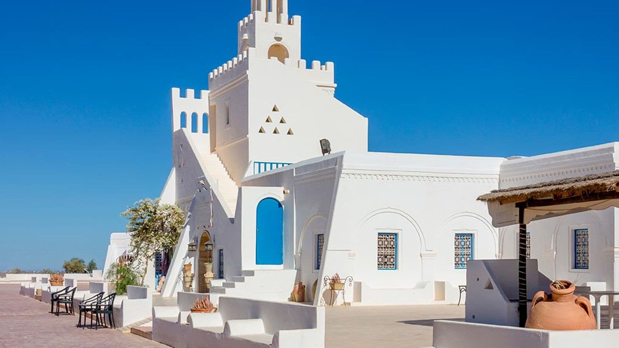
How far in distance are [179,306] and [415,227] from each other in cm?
824

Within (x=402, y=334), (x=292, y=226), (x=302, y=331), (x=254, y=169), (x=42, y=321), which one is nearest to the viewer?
(x=302, y=331)

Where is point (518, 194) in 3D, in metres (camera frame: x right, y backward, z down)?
(2.52, -9.96, 0.24)

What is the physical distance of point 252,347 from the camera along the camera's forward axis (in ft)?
35.2

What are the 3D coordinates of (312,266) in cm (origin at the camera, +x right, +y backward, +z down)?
(9, -2247, 253)

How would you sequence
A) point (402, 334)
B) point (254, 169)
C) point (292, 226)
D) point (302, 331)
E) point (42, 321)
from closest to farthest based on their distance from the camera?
point (302, 331), point (402, 334), point (42, 321), point (292, 226), point (254, 169)

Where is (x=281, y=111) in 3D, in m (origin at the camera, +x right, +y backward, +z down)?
(-0.97, -28.68, -2.18)

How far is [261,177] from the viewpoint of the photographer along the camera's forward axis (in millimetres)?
26543

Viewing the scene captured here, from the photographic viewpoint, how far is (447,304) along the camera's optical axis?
20.7 meters

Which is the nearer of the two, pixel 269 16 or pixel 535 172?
pixel 535 172

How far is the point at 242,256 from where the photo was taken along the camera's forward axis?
23765 mm

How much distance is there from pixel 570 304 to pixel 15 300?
81.6 feet

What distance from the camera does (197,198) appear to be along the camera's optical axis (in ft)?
96.3

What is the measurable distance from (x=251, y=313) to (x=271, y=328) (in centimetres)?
92

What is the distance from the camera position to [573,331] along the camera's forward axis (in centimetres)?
695

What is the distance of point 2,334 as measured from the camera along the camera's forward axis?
1619cm

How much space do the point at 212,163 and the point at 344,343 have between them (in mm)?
20076

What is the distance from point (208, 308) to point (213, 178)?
52.4 feet

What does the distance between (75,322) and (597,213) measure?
12.3 meters

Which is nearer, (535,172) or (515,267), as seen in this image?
(515,267)

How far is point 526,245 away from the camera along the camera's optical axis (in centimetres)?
964

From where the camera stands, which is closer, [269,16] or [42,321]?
[42,321]

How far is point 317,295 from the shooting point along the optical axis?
20.7 meters
